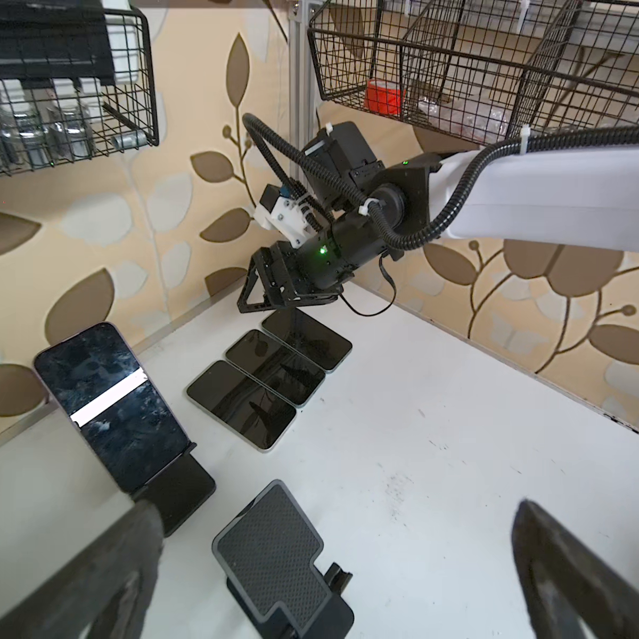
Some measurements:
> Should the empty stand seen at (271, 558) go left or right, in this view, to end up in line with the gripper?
right
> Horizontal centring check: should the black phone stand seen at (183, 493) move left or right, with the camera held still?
right
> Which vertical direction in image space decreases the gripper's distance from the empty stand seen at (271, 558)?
down
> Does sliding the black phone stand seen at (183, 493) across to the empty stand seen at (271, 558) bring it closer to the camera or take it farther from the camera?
closer
